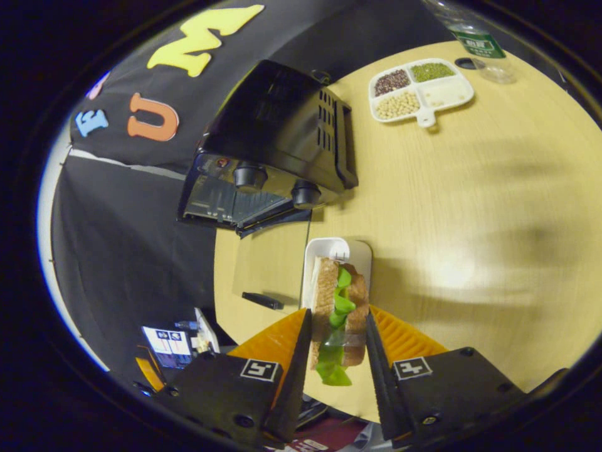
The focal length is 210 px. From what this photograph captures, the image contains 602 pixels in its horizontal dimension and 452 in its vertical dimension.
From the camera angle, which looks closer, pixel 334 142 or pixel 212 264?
pixel 334 142

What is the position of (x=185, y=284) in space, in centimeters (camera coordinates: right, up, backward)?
(-77.9, -41.7, -113.0)

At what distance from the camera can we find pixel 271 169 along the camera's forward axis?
0.616 ft

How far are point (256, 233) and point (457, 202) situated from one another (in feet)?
1.420

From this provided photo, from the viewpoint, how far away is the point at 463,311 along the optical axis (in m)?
0.124

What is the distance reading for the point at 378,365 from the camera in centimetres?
6.6

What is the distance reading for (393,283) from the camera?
0.196 metres

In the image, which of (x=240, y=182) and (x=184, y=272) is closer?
(x=240, y=182)

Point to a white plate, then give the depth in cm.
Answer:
[336, 250], 24.7 cm

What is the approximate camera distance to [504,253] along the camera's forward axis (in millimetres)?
105

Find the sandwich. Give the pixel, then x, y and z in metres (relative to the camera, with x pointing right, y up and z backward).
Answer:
[338, 307], at (0.022, -0.058, -0.116)

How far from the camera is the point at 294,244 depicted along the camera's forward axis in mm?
351

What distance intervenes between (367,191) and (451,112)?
16.8 cm

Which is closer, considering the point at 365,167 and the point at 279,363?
the point at 279,363

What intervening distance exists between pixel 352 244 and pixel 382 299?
8.1 cm

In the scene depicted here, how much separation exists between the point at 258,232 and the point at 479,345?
1.587 feet

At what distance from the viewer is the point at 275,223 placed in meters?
0.373

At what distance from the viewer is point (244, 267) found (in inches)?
21.08

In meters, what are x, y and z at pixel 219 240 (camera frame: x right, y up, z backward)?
(-0.371, -0.069, -0.859)
